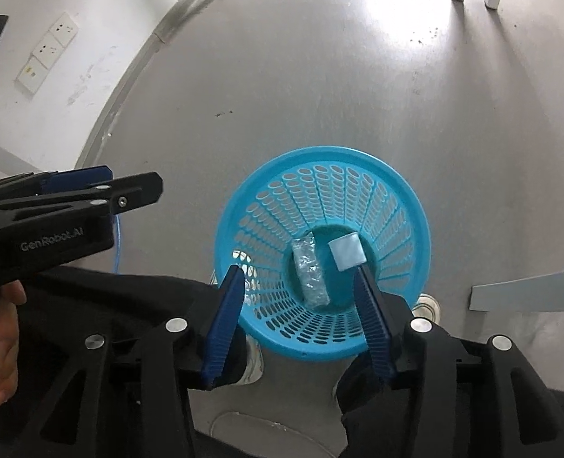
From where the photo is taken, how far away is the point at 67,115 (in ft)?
2.051

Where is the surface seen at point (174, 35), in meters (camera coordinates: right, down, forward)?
(-0.438, -0.741, 0.867)

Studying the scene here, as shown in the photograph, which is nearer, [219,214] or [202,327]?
[202,327]

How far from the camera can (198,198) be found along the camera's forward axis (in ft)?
2.148

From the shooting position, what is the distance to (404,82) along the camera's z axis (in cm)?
60.6

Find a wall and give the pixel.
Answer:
[82, 2]

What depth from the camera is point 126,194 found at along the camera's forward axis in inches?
4.92

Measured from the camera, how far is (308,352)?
293 mm

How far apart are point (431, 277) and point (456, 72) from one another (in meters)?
0.552

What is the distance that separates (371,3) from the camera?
70.1 centimetres

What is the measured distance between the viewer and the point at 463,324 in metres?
0.455

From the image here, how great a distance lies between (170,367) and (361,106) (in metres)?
0.675

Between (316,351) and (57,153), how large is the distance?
0.860 m

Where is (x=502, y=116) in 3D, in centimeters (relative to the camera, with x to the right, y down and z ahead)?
(55.9, -27.3, 52.2)

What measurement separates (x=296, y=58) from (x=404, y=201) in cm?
59.5

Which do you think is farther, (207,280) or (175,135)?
(175,135)

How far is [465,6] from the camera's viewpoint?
0.621m

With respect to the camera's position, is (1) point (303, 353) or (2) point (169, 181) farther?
(2) point (169, 181)
